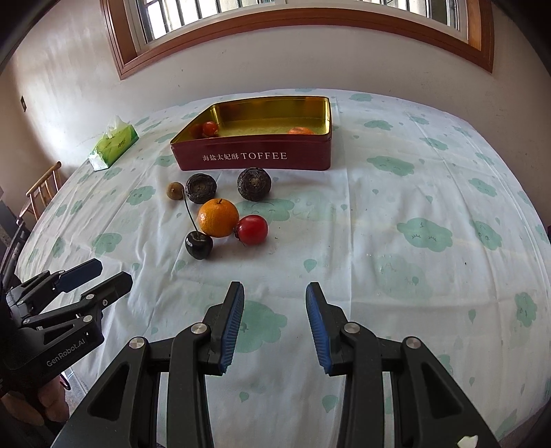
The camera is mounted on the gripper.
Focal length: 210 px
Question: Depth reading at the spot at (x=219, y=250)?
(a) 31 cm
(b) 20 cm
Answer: (b)

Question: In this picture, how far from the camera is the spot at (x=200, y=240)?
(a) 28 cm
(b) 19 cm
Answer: (b)

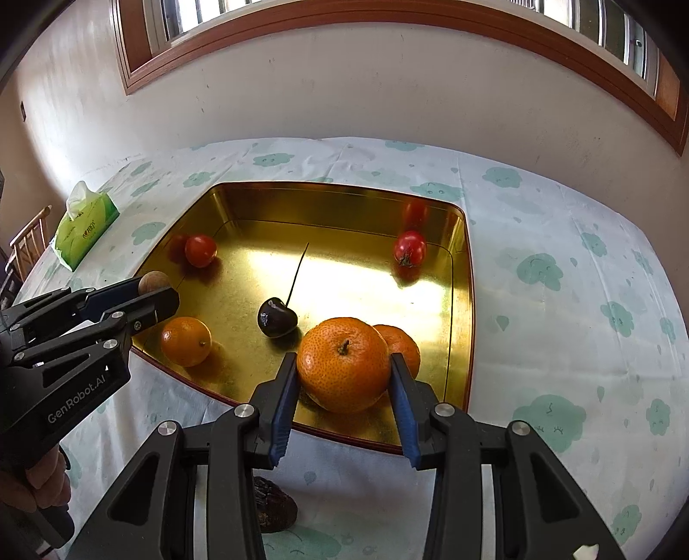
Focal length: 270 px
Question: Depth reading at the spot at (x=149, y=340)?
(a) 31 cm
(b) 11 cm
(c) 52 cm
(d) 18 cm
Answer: (d)

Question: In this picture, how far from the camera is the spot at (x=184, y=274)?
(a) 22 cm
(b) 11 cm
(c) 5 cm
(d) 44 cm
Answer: (a)

